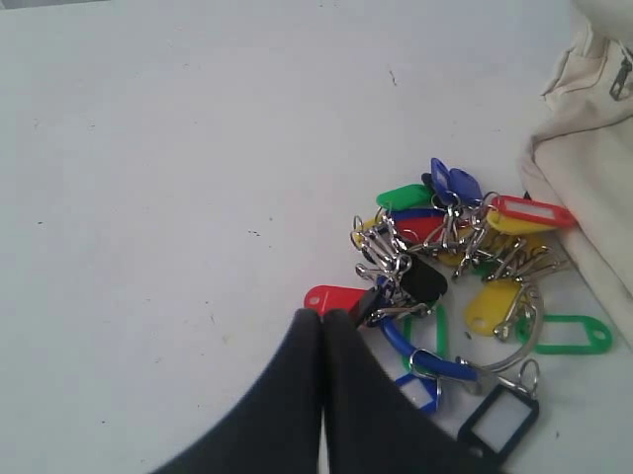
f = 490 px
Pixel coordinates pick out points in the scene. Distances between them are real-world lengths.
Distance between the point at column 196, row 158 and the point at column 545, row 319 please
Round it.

27 centimeters

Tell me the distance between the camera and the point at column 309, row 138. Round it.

40 centimeters

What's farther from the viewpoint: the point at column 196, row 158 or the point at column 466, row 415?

The point at column 196, row 158

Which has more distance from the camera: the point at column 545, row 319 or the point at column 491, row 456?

The point at column 545, row 319

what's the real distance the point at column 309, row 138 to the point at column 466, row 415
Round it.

24 centimeters

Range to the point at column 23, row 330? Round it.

28 centimeters

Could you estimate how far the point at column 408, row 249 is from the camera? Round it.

29 centimeters

